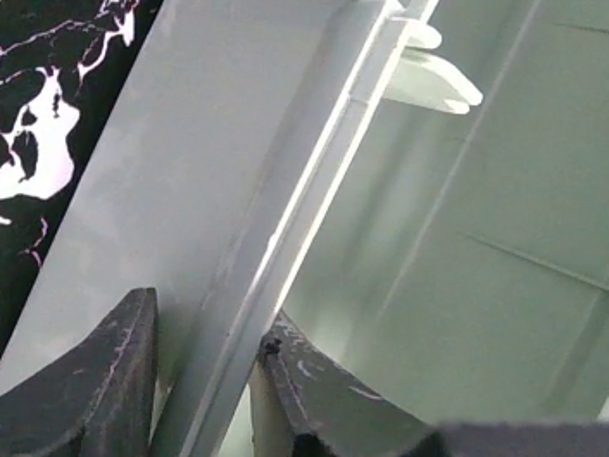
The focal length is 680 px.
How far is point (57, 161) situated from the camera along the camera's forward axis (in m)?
0.20

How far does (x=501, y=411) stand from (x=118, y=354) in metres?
0.17

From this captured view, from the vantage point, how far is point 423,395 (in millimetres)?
256

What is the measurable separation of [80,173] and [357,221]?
11.1 centimetres

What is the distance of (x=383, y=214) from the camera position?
0.886 ft

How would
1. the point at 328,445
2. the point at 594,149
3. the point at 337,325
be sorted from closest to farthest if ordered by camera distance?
the point at 328,445
the point at 594,149
the point at 337,325

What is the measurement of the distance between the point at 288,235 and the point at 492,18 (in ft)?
0.59

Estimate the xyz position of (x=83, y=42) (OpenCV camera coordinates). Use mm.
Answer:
(-65, -55, 192)

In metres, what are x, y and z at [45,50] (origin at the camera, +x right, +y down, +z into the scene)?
(-0.074, -0.051, 0.184)

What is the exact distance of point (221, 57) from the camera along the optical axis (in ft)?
0.51

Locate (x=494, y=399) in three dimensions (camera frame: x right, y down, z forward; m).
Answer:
(0.064, 0.058, 0.242)

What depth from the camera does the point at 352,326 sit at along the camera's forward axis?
274 millimetres

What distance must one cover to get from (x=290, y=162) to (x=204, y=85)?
4.8 centimetres

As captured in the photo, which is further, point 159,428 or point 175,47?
point 175,47

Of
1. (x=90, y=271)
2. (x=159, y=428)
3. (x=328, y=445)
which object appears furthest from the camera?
(x=90, y=271)

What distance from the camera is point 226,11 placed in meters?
0.16

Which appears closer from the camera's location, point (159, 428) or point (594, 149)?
point (159, 428)

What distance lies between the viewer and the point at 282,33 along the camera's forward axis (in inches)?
5.51

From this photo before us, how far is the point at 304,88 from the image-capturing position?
0.416 ft

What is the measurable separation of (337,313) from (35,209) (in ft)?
0.41

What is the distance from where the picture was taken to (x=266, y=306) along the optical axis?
0.390 feet

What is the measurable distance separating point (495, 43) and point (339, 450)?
233 millimetres

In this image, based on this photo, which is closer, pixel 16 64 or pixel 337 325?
pixel 16 64
